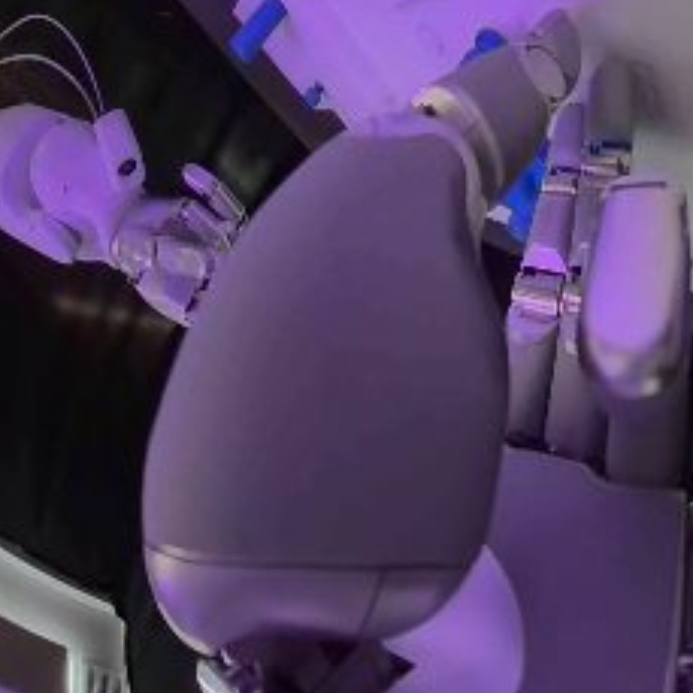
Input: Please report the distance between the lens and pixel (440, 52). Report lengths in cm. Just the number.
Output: 16.5
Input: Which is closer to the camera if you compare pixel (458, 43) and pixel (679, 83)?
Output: pixel (679, 83)
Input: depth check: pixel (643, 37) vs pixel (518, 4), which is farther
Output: pixel (518, 4)
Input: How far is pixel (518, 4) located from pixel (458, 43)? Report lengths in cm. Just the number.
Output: 4.5
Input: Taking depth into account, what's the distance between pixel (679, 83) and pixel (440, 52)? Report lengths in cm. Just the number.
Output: 11.3
